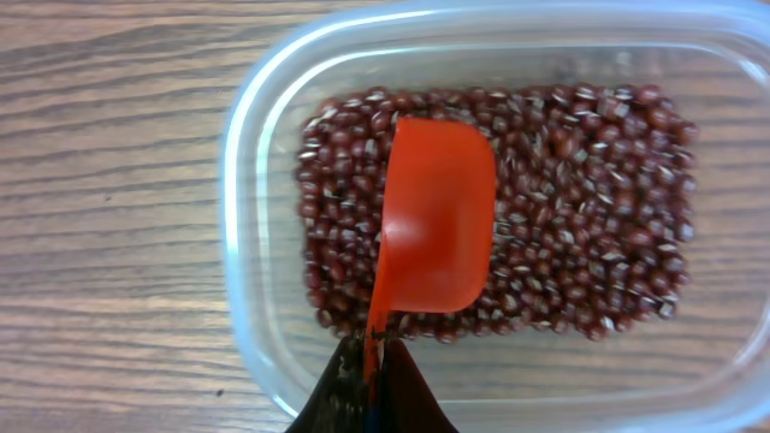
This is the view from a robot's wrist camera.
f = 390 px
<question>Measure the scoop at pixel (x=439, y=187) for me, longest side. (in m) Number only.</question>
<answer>0.055</answer>
